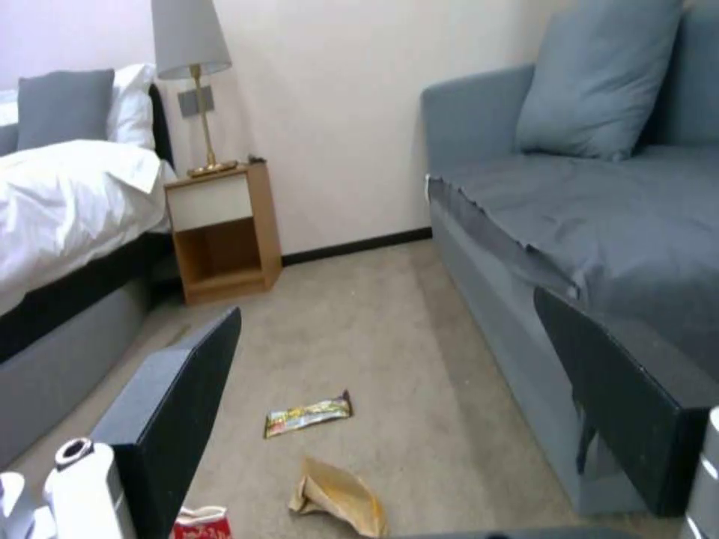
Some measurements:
Find the real distance, not the image one, between the point at (230, 189) and the point at (543, 360).
Options: 55 inches | 104 inches | 194 inches | 29 inches
55 inches
What distance separates the point at (342, 32) from the camera?
Options: 18 inches | 9 inches | 71 inches | 36 inches
71 inches
ok so the point at (435, 300) and the point at (543, 360), which one is further away from the camera in this shot
Options: the point at (435, 300) | the point at (543, 360)
the point at (435, 300)
Say the depth of the point at (331, 352).
Options: 45 inches | 21 inches | 10 inches
45 inches
